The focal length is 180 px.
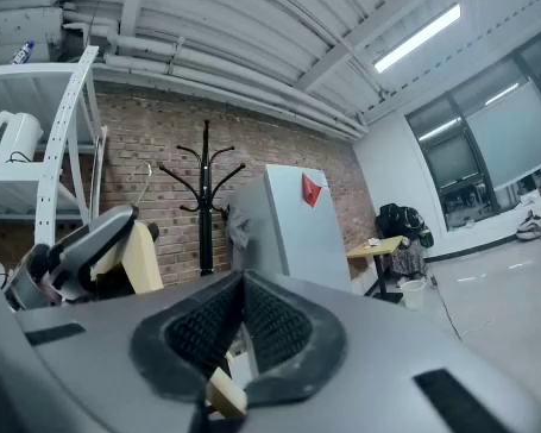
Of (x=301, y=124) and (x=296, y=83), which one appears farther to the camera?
(x=301, y=124)

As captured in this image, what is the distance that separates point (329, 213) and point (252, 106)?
148.7cm

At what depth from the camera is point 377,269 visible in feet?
7.523

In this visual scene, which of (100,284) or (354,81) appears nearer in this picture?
(100,284)

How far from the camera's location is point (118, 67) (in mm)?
735

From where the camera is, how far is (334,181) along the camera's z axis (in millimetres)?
2627

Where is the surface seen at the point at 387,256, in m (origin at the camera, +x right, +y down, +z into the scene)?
(1.945, 0.706, 2.862)

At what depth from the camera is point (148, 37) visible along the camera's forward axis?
847mm

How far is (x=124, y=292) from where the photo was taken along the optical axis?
15.2 cm

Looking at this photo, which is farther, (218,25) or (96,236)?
(218,25)

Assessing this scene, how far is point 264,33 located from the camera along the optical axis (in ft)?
3.906

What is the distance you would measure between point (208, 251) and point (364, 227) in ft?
9.509

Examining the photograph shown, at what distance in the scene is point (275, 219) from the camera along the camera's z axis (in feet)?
2.814

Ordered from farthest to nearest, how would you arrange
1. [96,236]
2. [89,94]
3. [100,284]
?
[89,94], [100,284], [96,236]

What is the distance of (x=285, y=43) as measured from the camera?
53.20 inches

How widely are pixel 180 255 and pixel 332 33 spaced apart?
2.501 meters

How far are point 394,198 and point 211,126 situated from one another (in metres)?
3.449

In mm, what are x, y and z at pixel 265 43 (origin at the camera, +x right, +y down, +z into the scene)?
(20, -1699, 1304)

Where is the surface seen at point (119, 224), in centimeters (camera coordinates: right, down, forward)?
(-13.6, 1.2, 13.2)

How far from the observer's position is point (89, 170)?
2.517 ft

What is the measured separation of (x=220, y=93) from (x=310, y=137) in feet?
5.124

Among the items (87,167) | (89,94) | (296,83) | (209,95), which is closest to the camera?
(89,94)

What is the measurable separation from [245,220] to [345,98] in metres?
2.918
